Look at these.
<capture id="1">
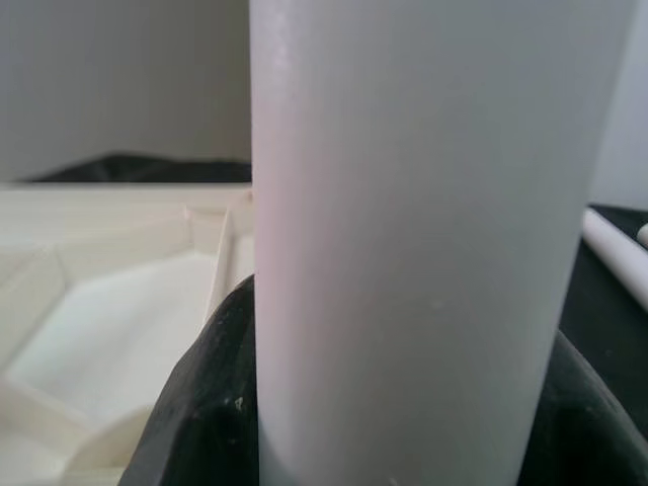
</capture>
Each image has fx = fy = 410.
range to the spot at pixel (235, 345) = 6.5 cm
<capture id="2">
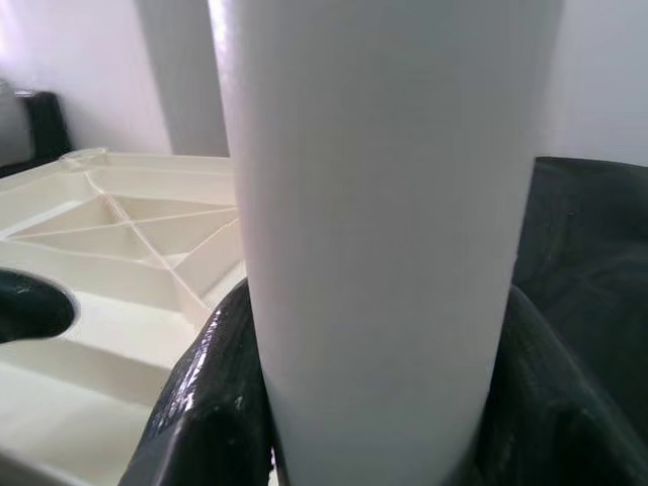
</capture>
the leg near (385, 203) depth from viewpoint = 5.0 cm
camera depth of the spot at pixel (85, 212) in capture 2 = 42.5 cm
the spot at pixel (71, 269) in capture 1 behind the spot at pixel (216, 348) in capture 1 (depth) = 24.9 cm
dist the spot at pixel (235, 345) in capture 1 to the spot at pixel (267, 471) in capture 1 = 1.9 cm
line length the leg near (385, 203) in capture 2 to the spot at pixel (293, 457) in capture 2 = 4.2 cm
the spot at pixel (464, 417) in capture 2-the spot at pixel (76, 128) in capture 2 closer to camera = the spot at pixel (464, 417) in capture 2
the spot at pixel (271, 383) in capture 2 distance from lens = 6.0 cm
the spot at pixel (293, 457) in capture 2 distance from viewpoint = 6.3 cm
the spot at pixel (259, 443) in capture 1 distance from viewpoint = 6.1 cm
